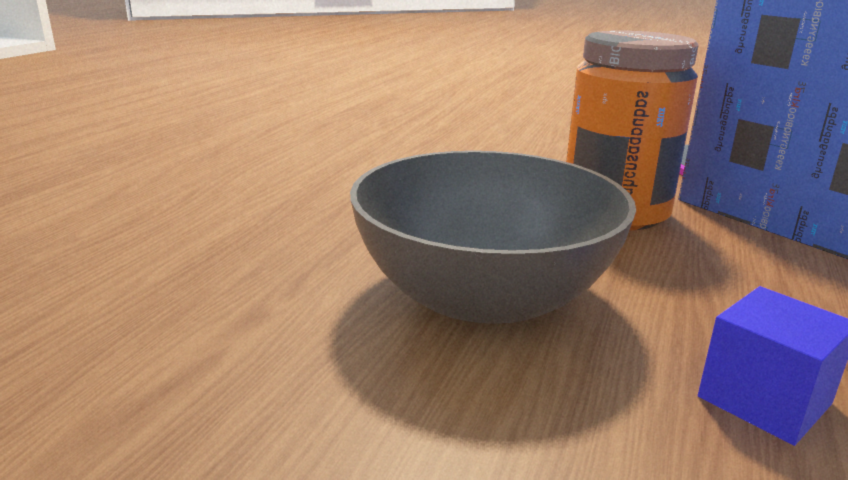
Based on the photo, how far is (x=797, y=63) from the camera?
0.387m

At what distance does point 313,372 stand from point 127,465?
0.079 m

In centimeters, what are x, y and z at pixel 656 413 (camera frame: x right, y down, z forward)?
(9.1, 6.8, 26.1)

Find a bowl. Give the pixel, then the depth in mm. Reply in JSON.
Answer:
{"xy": [490, 219], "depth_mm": 384}

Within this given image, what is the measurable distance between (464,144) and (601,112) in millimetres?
206

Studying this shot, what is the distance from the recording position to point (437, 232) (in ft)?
1.236

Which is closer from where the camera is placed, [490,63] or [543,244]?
[543,244]

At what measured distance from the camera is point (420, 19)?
56.52 inches

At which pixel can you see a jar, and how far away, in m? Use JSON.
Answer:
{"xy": [635, 115], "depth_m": 0.387}

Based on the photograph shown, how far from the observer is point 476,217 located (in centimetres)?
38.5

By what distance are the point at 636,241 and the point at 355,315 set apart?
18.8 cm

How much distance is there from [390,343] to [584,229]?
0.406 feet

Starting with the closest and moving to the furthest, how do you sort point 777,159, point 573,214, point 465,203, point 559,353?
point 559,353
point 573,214
point 465,203
point 777,159

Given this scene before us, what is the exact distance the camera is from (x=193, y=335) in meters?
0.305

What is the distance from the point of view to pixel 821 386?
243 millimetres

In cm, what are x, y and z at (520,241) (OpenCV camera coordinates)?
(5.5, 0.1, 37.6)

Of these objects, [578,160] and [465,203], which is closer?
[465,203]

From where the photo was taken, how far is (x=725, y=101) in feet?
1.404

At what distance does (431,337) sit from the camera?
30.7 cm
